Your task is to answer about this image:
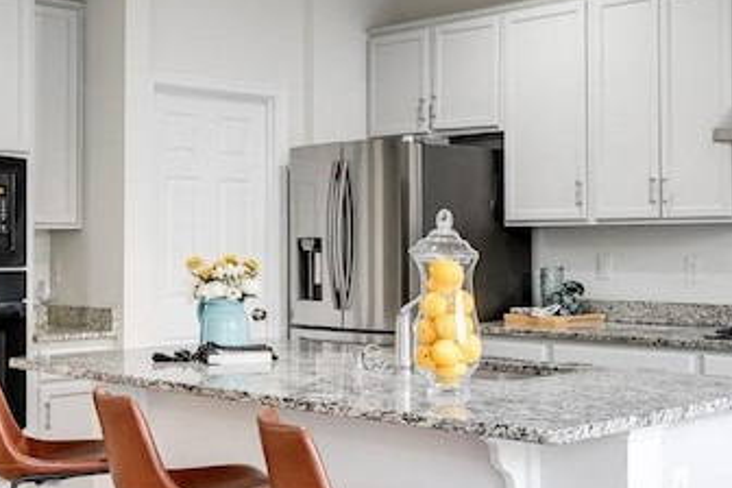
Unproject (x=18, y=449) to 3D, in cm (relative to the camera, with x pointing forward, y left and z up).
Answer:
(329, 95, -57)

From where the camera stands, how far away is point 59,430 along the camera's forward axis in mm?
5151

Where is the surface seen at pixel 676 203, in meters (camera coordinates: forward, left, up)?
(4.66, -1.29, 0.17)

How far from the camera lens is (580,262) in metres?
5.44

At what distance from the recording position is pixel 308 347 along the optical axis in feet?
13.1

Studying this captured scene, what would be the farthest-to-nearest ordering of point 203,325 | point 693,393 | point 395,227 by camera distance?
point 395,227 > point 203,325 > point 693,393

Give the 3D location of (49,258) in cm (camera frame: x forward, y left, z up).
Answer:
(575, 153, -7)

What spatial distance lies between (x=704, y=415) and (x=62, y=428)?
3.39m

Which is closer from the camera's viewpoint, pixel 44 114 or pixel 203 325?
pixel 203 325

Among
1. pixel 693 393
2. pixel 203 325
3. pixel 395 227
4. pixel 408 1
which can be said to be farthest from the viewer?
pixel 408 1

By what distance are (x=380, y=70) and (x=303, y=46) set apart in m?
0.42

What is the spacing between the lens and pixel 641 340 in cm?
439

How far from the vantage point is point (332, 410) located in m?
2.56

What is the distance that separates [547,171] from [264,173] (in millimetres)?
1502

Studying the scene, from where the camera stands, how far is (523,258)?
561cm

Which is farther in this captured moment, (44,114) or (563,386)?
(44,114)

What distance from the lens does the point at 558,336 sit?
15.5 feet

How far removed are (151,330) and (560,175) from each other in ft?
6.59

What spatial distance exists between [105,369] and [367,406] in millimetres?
1177

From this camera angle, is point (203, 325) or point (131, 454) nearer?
point (131, 454)

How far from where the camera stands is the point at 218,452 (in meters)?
3.55

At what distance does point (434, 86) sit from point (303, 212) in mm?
904

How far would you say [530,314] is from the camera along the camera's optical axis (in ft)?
16.9
